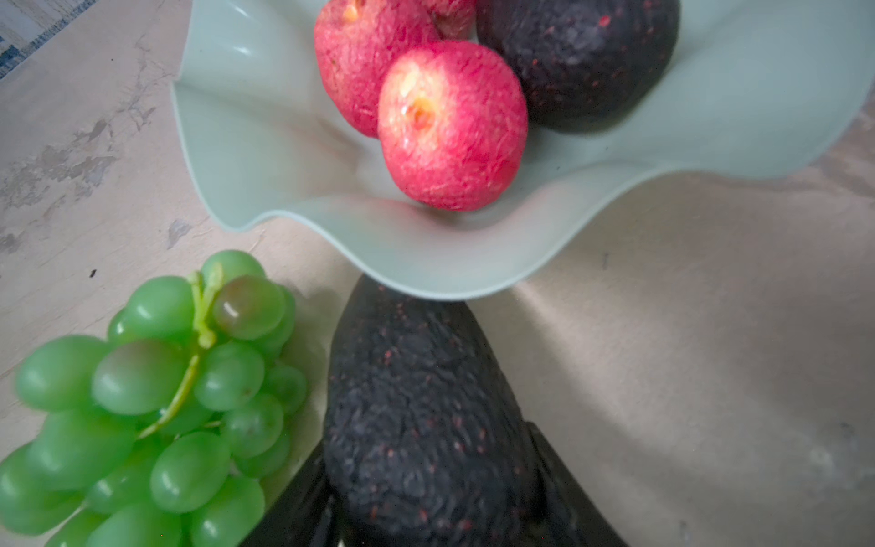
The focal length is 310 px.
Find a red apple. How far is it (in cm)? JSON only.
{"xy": [454, 120], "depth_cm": 9.5}
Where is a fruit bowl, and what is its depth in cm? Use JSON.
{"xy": [761, 92], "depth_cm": 7.5}
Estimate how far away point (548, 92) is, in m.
0.110
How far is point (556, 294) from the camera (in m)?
0.120
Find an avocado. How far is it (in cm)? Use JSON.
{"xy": [588, 52], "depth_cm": 9.8}
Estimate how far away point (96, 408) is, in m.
0.079
